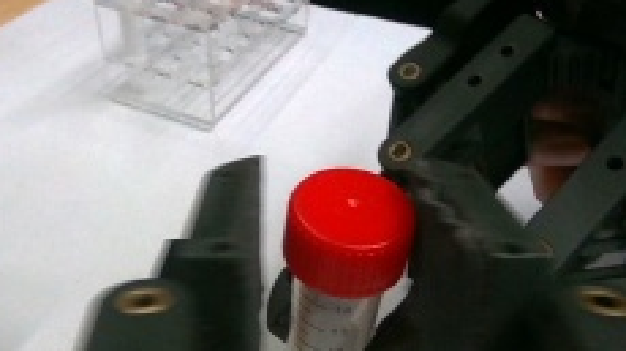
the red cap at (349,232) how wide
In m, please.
roughly 0.019 metres

